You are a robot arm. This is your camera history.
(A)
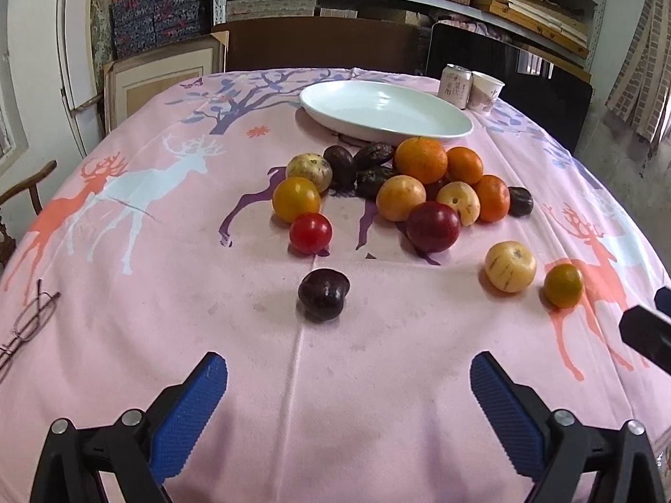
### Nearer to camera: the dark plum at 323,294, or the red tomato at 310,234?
the dark plum

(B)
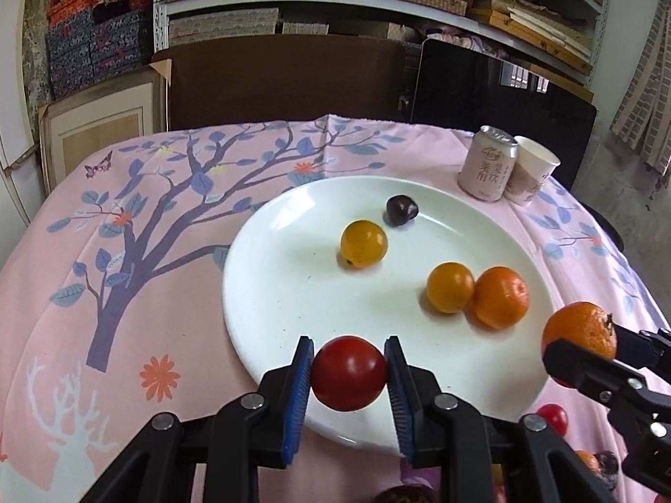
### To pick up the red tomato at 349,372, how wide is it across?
0.029 m

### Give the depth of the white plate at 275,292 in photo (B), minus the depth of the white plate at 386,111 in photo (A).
-0.219 m

